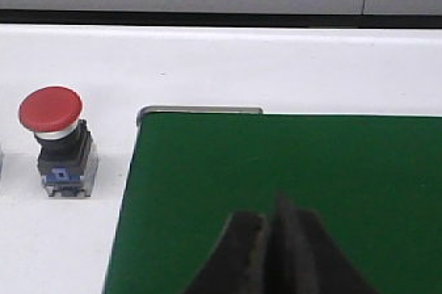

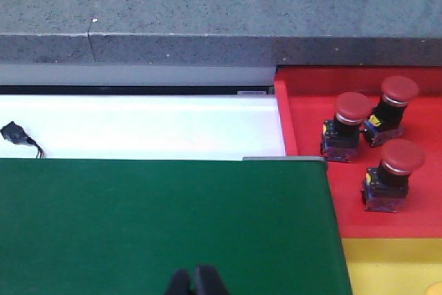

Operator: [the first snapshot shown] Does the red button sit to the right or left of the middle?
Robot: left
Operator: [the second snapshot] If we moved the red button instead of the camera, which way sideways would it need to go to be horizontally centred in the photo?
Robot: left
